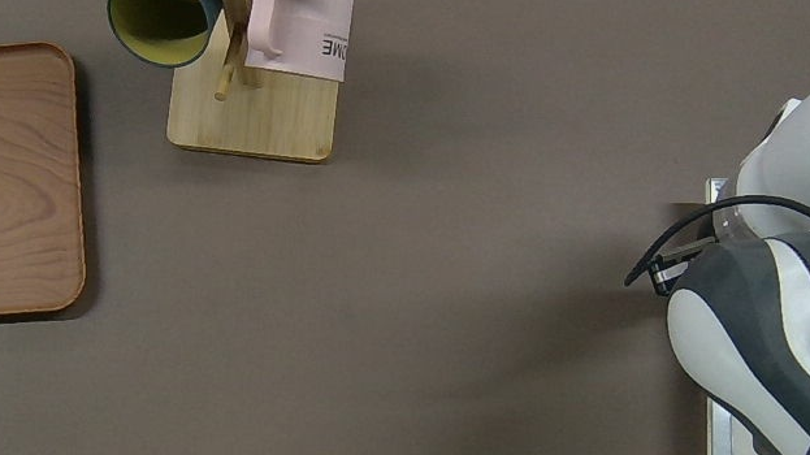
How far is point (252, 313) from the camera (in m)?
0.85
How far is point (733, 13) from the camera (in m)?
0.88
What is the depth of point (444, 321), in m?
0.86
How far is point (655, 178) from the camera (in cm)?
87.4
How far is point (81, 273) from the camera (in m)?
0.85
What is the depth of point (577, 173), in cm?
87.5
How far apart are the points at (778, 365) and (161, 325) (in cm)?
54.4
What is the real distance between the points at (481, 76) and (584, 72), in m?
0.10
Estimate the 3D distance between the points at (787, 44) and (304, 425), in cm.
60.8
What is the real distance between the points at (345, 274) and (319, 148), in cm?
12.5
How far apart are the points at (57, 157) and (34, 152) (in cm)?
2.4
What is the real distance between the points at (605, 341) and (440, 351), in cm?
15.9
